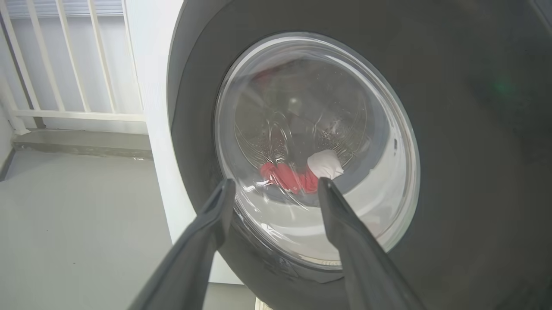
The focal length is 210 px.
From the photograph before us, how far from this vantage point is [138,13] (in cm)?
30.4

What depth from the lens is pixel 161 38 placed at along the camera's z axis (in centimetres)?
31.5

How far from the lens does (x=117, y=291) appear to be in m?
0.55

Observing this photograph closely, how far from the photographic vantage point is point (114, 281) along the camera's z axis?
1.882 feet

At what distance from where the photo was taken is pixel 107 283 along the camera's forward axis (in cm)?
56.7
